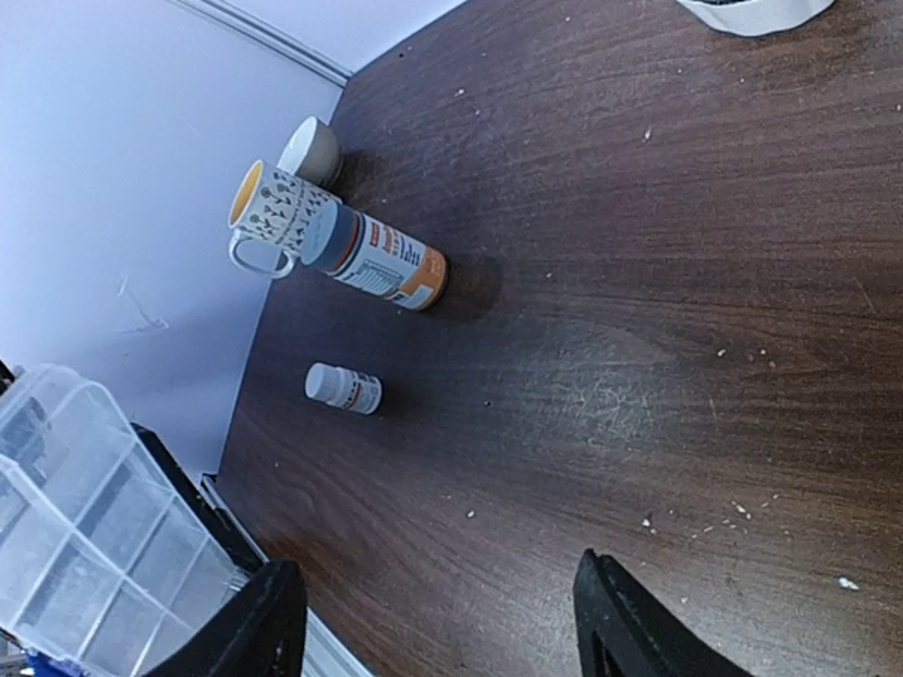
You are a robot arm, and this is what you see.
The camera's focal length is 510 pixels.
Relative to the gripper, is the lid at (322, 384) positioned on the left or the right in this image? left
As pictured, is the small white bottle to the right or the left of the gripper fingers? left
